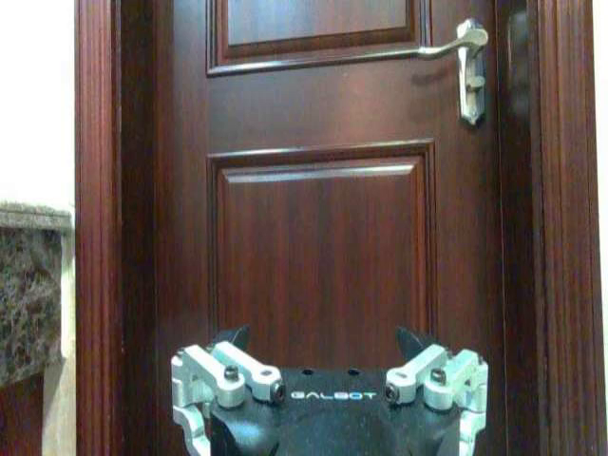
(1) Could you estimate how far the point at 422,299 is from the camera? Round it.
Solution: Approx. 59 centimeters
(2) Where along the depth axis is the point at 519,389, counting from the camera? Round it.
Solution: Approx. 51 centimeters
(3) The point at 324,191 is how far from the camera? Round it.
Solution: Approx. 61 centimeters
(4) distance camera the point at 381,80
Round it.
Solution: Approx. 60 centimeters
